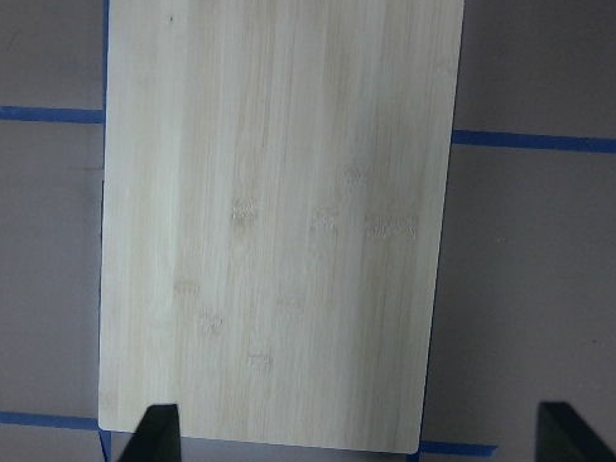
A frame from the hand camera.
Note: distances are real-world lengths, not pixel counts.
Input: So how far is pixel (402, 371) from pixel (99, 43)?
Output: 323 mm
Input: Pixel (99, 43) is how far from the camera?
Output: 409 mm
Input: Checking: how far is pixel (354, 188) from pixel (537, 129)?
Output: 137 mm
